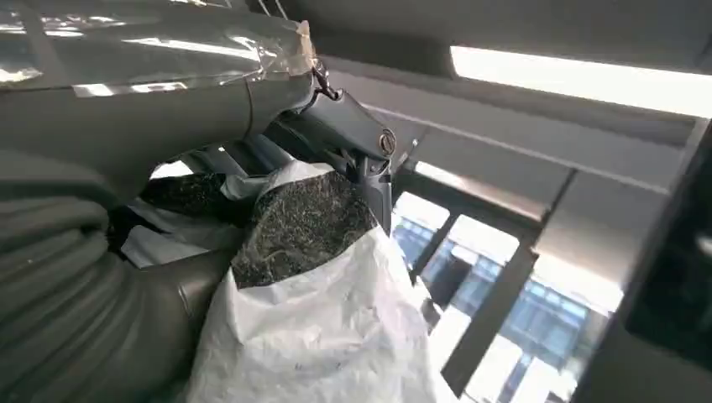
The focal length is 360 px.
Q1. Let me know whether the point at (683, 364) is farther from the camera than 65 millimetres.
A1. Yes.

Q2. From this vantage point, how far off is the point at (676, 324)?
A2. Roughly 160 millimetres.

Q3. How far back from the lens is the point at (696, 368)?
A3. Roughly 147 millimetres.

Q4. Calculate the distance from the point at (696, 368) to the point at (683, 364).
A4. Roughly 4 millimetres.

